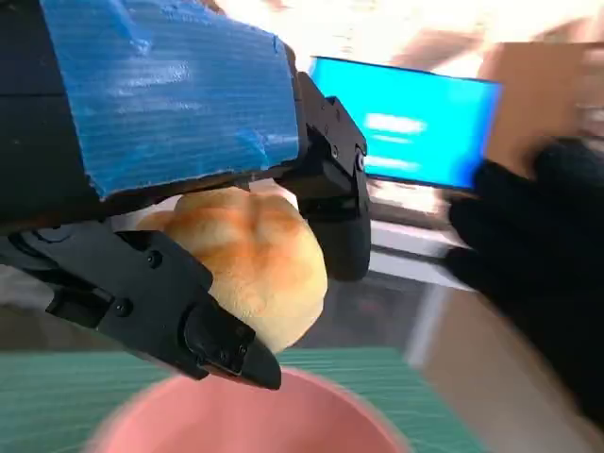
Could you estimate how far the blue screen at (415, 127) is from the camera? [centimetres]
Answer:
Estimated at 112.2 cm.
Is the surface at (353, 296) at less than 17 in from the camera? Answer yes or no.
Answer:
No.
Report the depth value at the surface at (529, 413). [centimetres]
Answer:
Roughly 153.7 cm.
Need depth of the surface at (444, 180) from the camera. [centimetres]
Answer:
Close to 116.2 cm.
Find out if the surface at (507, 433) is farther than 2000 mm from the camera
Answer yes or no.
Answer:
No.
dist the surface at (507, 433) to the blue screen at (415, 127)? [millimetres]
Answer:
Roughly 1214 mm.
